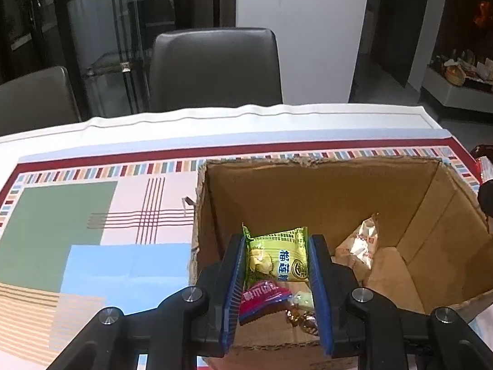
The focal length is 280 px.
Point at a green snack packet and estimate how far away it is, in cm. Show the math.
Position in the image: (278, 255)
Endpoints: (275, 233), (276, 279)
Size in the image = sqrt((276 - 275)^2 + (279 - 233)^2) = 46 px
Real size: about 2.0 cm
Depth = focal length * real size / size in the image = 280 * 2.0 / 46 = 12.2 cm
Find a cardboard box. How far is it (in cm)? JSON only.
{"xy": [440, 255], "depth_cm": 24.8}
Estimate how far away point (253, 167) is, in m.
0.226
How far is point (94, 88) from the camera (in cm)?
128.7
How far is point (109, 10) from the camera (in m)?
1.015
